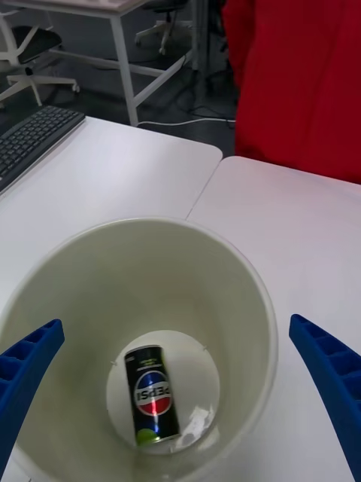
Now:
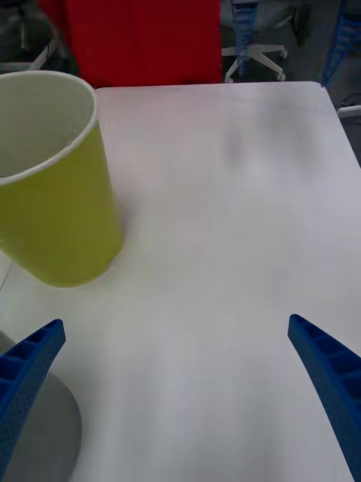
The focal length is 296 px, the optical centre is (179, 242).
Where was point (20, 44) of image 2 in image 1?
[159, 48]
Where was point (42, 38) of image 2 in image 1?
[180, 45]
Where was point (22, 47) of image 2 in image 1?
[160, 51]
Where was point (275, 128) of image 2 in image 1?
out of view
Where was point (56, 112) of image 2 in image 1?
[200, 268]
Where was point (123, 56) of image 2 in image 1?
[277, 133]
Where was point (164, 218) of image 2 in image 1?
[283, 397]
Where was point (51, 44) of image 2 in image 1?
[188, 53]
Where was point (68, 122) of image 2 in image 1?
[212, 284]
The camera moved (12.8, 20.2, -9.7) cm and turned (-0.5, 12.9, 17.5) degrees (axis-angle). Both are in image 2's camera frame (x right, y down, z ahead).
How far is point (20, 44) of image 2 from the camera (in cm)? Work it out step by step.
In image 1: (159, 48)
Lens distortion: small
Without the rotation = (159, 48) rotated by (0.5, -12.9, -17.5) degrees = (27, 58)
Disparity in y = 58 − 44 = 14 px
Pixels from centre = 58 − 242 = -184 px
Depth = (focal length × move down − pixels from centre × move ahead) / disparity = (296 × 20.2 − (-184) × (-9.7)) / 14 = (5979.2 − 1784.8) / 14 = 4194.4 / 14 = 299.6 cm
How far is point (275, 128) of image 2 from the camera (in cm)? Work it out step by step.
In image 1: out of view, so can't triangulate
Estimated depth ≈ 63.1 cm
